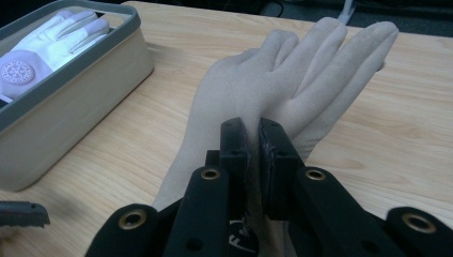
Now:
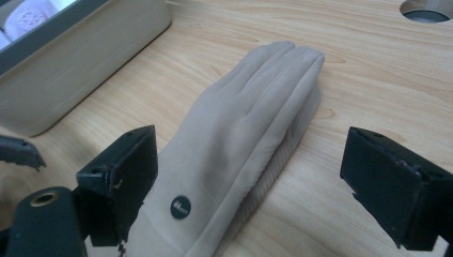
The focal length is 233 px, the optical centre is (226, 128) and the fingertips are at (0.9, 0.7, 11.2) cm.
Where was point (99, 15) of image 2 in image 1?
[94, 68]
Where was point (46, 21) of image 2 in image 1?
[47, 78]
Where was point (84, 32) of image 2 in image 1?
[80, 84]
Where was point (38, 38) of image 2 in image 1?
[39, 94]
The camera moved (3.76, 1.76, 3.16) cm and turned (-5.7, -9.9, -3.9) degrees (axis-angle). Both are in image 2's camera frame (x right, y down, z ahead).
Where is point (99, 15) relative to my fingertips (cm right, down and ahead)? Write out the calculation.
Match in image 1: (94, 68)
Lens distortion: small
Corrected for the turn = (94, 68) rotated by (5.7, 9.9, 3.9) degrees = (145, 41)
Parallax in x = 145 - 99 = 46 px
Pixels from centre = 145 - 226 = -81 px
Depth = (focal length · move right - pixels from centre · move ahead) / parallax = (233 · 3.76 - (-81) · 3.16) / 46 = (876.08 - (-255.96)) / 46 = 1132.04 / 46 = 24.6 cm
Right of the camera = (x - centre x) · depth / focal length = (99 - 226) · 24.6 / 233 = -13.4 cm
Down from the camera = (y - centre y) · depth / focal length = (15 - 128) · 24.6 / 233 = -11.9 cm
Offset = (right, down, depth) - fingertips = (-13.4, -11.9, 24.6) - (0.9, 0.7, 11.2) = (-14.3, -12.6, 13.4) cm
Between the fingers? no
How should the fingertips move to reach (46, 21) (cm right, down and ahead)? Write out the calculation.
Match in image 1: (47, 78)
Lens distortion: small
Corrected for the turn = (47, 78) rotated by (5.7, 9.9, 3.9) degrees = (104, 50)
Parallax in x = 104 - 46 = 58 px
Pixels from centre = 104 - 226 = -122 px
Depth = (focal length · move right - pixels from centre · move ahead) / parallax = (233 · 3.76 - (-122) · 3.16) / 58 = (876.08 - (-385.52)) / 58 = 1261.6 / 58 = 21.8 cm
Right of the camera = (x - centre x) · depth / focal length = (46 - 226) · 21.8 / 233 = -16.8 cm
Down from the camera = (y - centre y) · depth / focal length = (21 - 128) · 21.8 / 233 = -10.0 cm
Offset = (right, down, depth) - fingertips = (-16.8, -10.0, 21.8) - (0.9, 0.7, 11.2) = (-17.7, -10.7, 10.6) cm
Between the fingers? no
